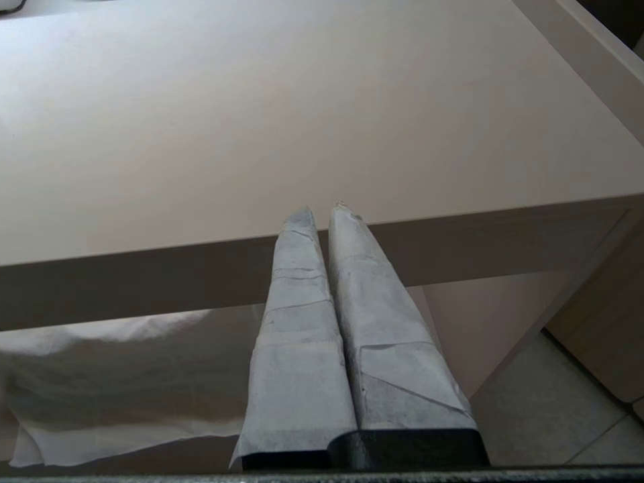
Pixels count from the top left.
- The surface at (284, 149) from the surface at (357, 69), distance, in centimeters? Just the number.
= 10.5
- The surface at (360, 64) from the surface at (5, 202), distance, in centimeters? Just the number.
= 25.4
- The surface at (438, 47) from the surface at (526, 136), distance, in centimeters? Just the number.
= 11.4
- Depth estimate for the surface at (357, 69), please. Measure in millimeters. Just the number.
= 323
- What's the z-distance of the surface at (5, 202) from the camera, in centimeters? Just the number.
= 23.4
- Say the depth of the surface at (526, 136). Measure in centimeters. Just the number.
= 27.5
